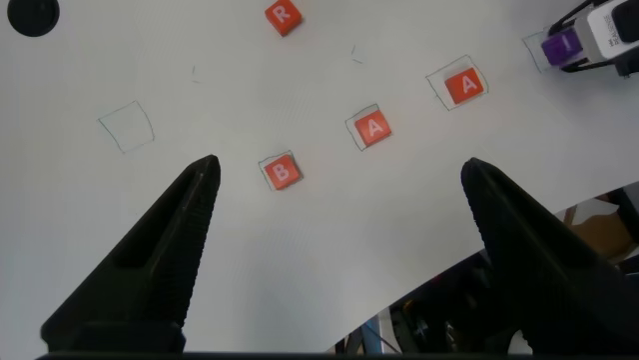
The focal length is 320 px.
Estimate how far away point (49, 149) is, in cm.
36.9
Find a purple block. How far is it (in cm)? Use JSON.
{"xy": [562, 45], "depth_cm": 35.4}
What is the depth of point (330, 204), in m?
0.369
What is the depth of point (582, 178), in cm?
37.1
